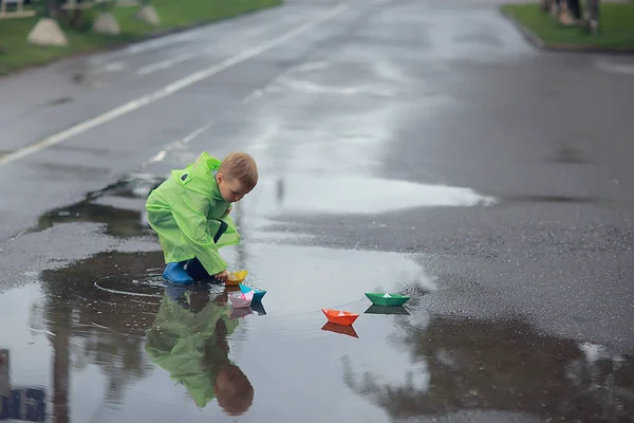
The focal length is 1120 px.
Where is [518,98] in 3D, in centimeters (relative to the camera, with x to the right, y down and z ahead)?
(318, -178, 1772)

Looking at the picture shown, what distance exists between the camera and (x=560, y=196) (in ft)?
33.0

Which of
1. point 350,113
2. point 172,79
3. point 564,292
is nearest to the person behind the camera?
point 564,292

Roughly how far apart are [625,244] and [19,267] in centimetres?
432

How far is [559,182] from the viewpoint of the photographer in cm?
1075

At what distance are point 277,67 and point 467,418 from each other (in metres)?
17.1

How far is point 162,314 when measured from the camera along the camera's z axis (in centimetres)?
612

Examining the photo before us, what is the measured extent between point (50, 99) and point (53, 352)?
10906 mm

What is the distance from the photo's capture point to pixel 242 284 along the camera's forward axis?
6.43 meters

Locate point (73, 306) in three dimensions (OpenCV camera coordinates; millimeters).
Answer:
(-1352, 525, 6219)

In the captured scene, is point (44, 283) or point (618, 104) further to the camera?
point (618, 104)

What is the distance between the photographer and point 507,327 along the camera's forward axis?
6.03 meters

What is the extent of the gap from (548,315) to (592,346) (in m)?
0.56

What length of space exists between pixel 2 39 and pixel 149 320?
18.7m

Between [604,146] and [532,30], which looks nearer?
[604,146]

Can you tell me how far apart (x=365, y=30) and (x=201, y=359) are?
2673cm

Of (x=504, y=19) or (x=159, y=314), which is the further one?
(x=504, y=19)

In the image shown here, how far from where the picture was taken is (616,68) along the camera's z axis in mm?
23078

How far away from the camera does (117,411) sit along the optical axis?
465cm

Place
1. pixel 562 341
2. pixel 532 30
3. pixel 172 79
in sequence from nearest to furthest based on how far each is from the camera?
pixel 562 341 < pixel 172 79 < pixel 532 30

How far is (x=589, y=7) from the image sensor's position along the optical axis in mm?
29219

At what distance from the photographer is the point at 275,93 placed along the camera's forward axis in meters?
17.4

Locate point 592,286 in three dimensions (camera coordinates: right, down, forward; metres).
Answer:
(1.73, 0.47, 7.03)
